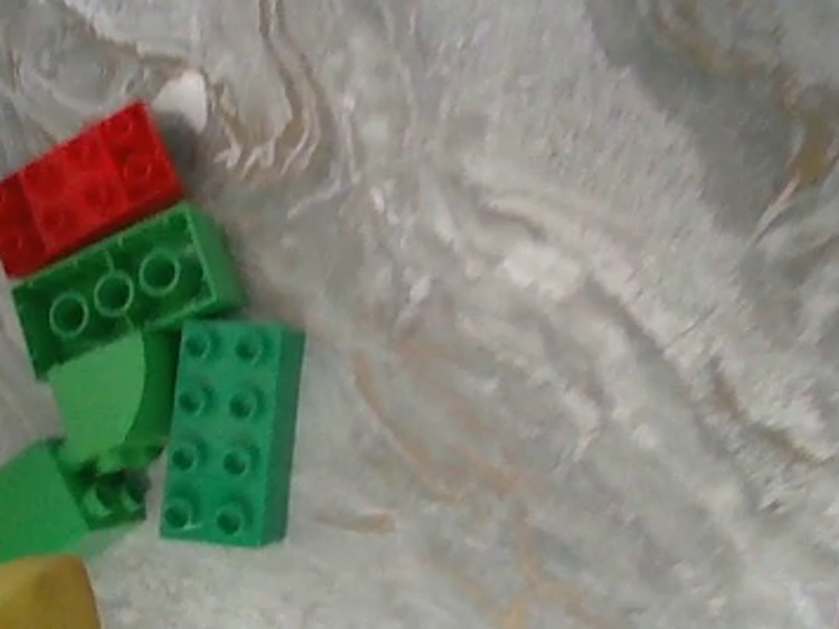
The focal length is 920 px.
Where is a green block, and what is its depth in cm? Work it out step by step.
Location: (229, 460)
Opposite edges: (221, 544), (243, 323)
Size in pixels = sqrt((243 - 221)^2 + (544 - 323)^2) = 222 px
Physical size ≈ 6.2 cm
Distance from the camera = focal length * physical size / size in pixels = 920 * 6.2 / 222 = 25.7 cm
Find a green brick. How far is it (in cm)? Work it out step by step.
Location: (29, 507)
Opposite edges: (10, 460), (76, 552)
Size in pixels = sqrt((76 - 10)^2 + (552 - 460)^2) = 113 px
Physical size ≈ 3.3 cm
Distance from the camera = focal length * physical size / size in pixels = 920 * 3.3 / 113 = 26.9 cm
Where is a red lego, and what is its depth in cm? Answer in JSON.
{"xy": [104, 177], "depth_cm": 28.7}
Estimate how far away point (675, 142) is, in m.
0.27
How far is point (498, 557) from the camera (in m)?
0.26
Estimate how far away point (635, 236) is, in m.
0.27
